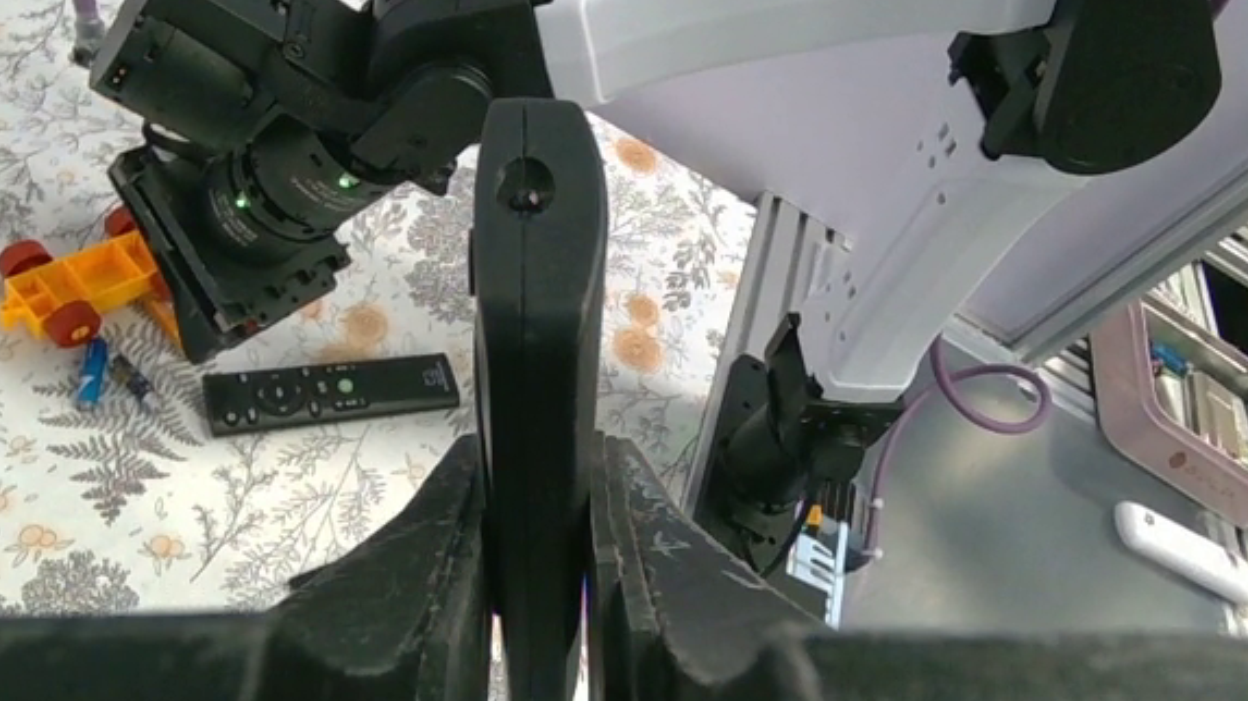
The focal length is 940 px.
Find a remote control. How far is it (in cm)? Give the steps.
Position in the image: (258, 401)
Opposite edges: (204, 406), (456, 383)
Span in pixels = √((456 - 204)² + (406 - 383)²) = 253 px
Physical span ≈ 15.1 cm
Depth = focal length × physical span / span in pixels = 940 × 15.1 / 253 = 56.1 cm
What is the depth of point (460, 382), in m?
0.621
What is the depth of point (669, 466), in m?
0.653
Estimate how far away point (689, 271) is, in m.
0.776
